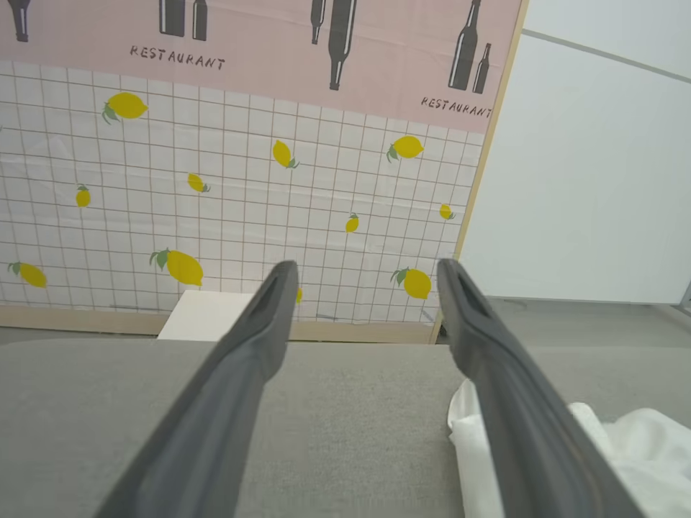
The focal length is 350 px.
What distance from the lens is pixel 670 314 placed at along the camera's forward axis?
4.729 feet

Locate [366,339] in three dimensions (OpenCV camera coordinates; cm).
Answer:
(5.6, 23.0, 102.6)

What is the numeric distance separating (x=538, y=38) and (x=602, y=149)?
41.5cm

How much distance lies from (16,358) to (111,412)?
15.5 cm

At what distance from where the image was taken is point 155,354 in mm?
378

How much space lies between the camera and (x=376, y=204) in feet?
2.822

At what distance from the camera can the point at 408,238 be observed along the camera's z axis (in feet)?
2.975

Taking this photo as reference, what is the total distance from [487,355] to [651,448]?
26.3 centimetres

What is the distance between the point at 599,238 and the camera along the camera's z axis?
1.217 meters

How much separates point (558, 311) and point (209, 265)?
1269mm

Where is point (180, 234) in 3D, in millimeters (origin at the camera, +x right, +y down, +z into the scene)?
(-387, -58, 828)

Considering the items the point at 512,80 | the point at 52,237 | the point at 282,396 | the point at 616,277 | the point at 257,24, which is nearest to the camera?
the point at 282,396

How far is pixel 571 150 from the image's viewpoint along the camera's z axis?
1066 mm

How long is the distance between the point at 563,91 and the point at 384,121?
61.2 centimetres

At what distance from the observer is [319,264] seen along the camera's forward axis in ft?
2.972

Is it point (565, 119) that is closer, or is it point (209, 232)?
point (209, 232)

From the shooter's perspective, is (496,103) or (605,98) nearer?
(496,103)

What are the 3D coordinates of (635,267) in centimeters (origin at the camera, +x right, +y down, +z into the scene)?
(109.0, 3.2, 129.6)

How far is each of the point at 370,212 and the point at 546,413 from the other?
0.806 meters

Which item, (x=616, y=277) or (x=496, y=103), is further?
(x=616, y=277)

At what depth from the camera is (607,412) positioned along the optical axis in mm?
368

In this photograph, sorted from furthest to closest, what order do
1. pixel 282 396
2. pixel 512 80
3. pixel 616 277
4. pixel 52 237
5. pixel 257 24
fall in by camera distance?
pixel 616 277 > pixel 512 80 > pixel 52 237 > pixel 257 24 > pixel 282 396

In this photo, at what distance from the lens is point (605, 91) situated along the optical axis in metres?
1.008
